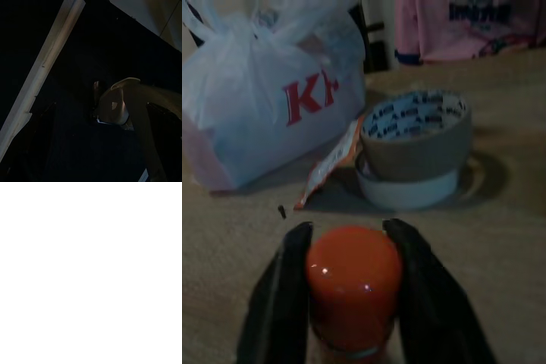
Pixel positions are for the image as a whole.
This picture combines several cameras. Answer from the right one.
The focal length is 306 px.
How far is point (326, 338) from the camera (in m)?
0.082
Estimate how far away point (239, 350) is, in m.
0.062
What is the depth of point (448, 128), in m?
0.186
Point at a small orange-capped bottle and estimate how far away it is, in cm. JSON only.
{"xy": [353, 280], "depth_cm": 7.3}
